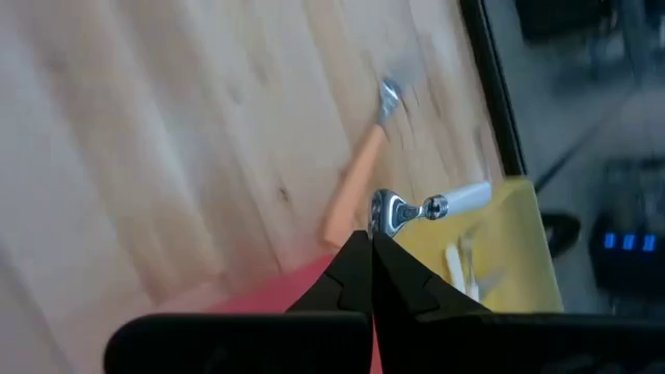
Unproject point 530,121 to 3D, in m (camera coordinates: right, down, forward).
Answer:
(1.323, -0.465, 2.283)

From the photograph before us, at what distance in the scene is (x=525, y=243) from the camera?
347mm

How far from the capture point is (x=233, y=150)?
0.226m

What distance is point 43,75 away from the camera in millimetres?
169

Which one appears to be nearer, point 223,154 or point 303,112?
point 223,154

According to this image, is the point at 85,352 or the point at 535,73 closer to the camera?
the point at 85,352

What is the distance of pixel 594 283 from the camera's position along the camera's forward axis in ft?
8.825

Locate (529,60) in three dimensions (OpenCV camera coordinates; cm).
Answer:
(135.1, -89.7, 234.0)

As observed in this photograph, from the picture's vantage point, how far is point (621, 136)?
283.5 centimetres

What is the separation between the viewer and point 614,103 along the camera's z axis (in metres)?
2.794

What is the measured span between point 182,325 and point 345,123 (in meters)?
0.261

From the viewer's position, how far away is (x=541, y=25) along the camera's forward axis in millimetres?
2247

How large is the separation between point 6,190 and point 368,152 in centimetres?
23.4

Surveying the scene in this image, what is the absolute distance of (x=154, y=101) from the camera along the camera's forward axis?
19.9 centimetres

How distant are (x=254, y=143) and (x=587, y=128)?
3.458 m

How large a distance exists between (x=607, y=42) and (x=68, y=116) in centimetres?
350.2

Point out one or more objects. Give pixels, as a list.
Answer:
- white-handled fork (426,209)

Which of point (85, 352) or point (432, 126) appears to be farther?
point (432, 126)
